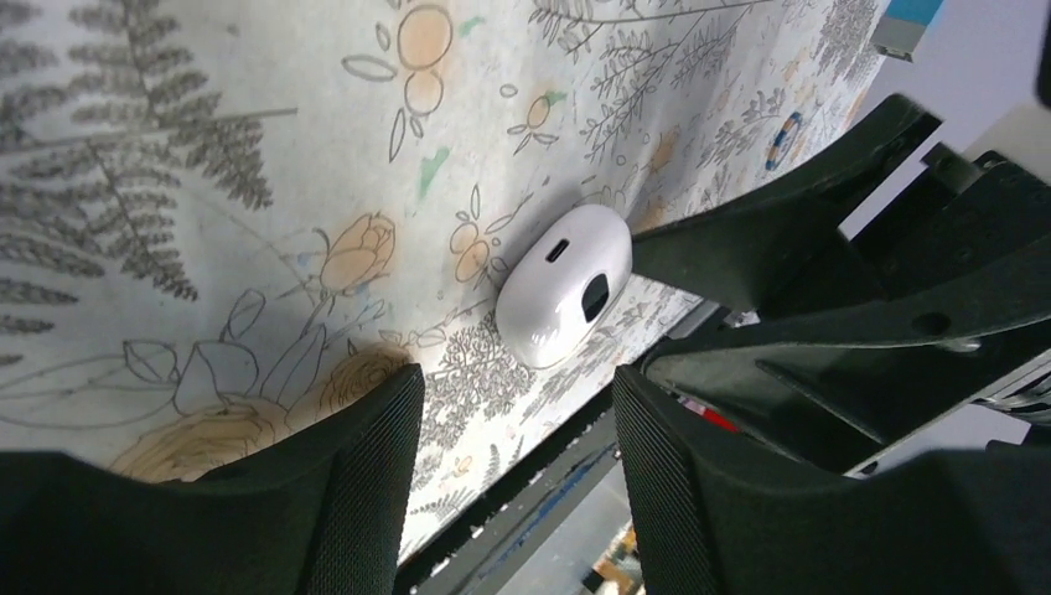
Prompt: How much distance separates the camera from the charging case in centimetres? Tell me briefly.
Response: Somewhere near 15.3 cm.

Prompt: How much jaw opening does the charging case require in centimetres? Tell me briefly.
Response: 3.1 cm, roughly.

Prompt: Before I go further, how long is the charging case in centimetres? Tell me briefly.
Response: Around 5.3 cm long.

